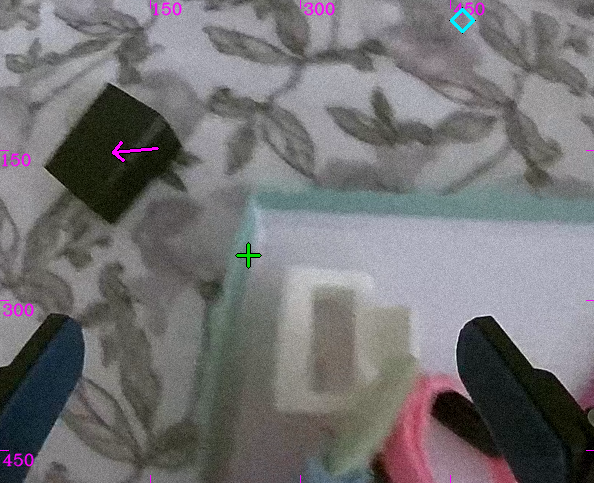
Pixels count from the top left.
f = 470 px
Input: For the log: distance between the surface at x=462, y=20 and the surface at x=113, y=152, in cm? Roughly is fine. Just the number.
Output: 19
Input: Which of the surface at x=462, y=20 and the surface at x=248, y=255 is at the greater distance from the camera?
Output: surface at x=462, y=20
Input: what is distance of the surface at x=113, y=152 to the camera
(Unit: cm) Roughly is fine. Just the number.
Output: 18
